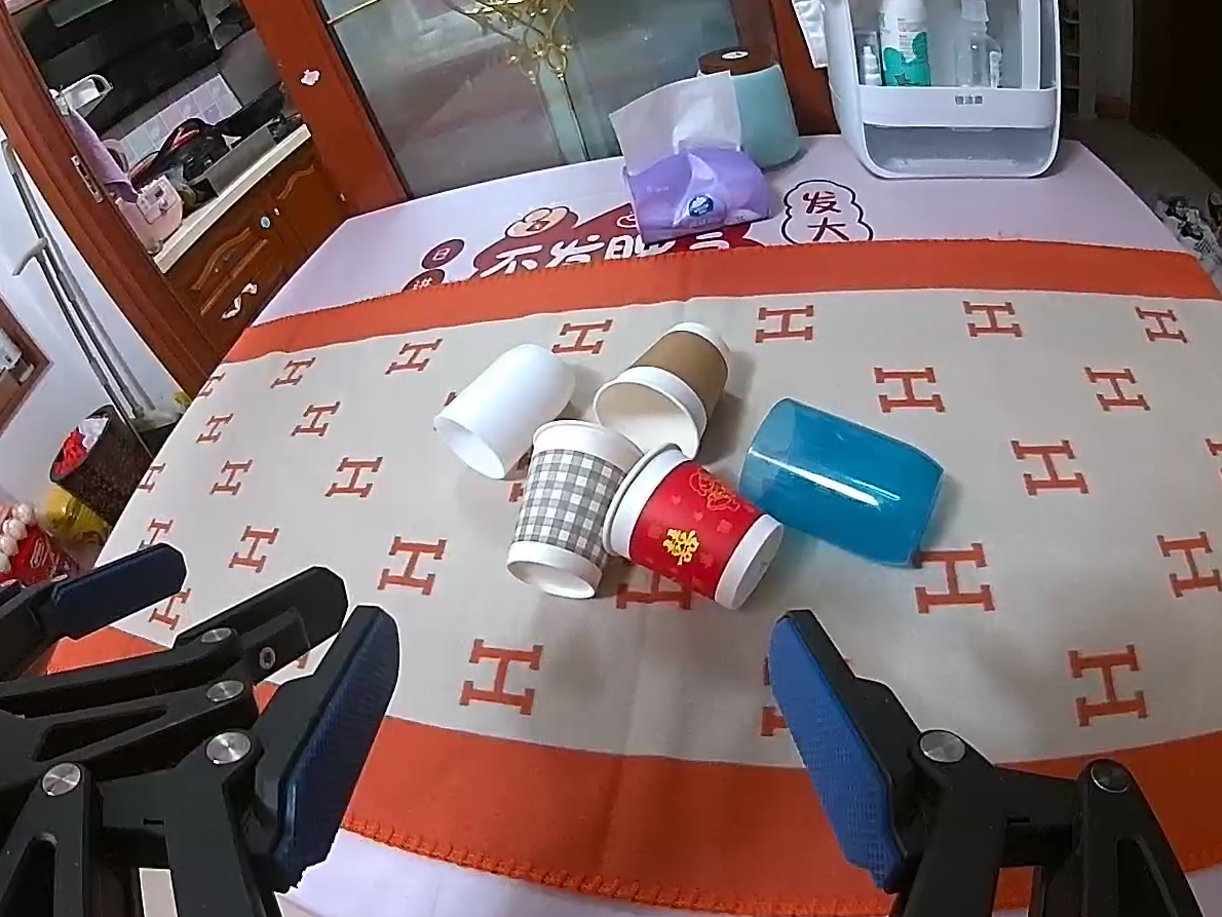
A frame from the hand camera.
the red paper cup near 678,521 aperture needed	2 inches
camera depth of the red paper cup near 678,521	13 inches
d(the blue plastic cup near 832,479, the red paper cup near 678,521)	3 inches
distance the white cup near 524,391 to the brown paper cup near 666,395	5 inches
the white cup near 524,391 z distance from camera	18 inches
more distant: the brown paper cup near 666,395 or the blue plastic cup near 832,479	the brown paper cup
